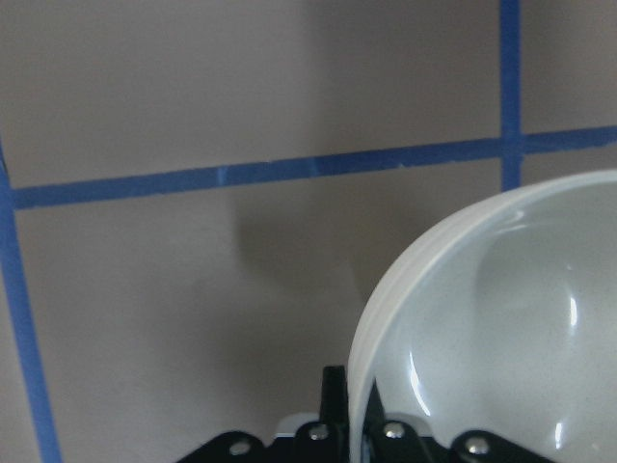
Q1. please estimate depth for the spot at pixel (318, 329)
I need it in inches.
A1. About 8.8 inches

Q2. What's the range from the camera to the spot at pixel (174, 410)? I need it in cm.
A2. About 22.4 centimeters

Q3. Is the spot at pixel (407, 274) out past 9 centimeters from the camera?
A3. Yes

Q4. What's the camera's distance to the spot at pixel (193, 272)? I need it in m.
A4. About 0.213 meters

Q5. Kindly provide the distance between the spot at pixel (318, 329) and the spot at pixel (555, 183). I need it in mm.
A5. About 124 millimeters

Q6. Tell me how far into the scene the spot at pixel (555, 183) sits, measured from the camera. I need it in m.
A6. About 0.153 meters

